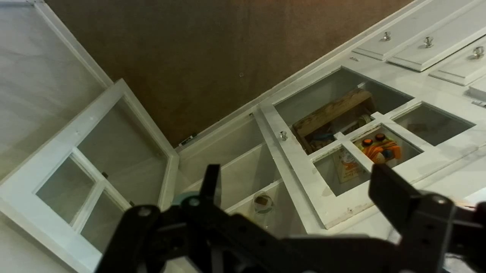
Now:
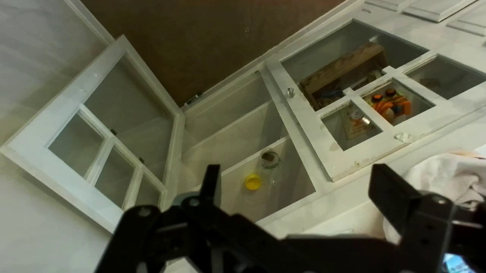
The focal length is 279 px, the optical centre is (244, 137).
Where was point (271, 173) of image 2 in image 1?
[264, 218]
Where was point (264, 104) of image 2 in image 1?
[258, 146]
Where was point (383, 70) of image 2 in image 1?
[372, 116]
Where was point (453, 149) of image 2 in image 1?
hidden
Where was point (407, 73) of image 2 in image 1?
[394, 119]
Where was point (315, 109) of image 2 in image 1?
[307, 152]
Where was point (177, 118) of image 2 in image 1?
[171, 159]
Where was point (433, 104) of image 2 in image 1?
[421, 150]
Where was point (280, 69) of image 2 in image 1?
[273, 112]
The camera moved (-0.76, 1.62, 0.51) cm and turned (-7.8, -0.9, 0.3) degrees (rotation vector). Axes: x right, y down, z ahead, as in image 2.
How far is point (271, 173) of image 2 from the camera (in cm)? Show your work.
Same point in image 1: (264, 218)
Lens distortion: small
Without the rotation = (264, 218) rotated by (7.8, 0.9, -0.3) degrees = (268, 178)
Shift in y = 178 - 173 = 5 px, too small to triangulate
Depth by eye ≈ 95.6 cm
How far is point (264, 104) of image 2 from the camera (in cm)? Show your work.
Same point in image 1: (258, 146)
Lens distortion: small
Without the rotation = (258, 146) rotated by (7.8, 0.9, -0.3) degrees = (262, 108)
Shift in y = 108 - 104 = 4 px, too small to triangulate
Depth by eye ≈ 116.6 cm
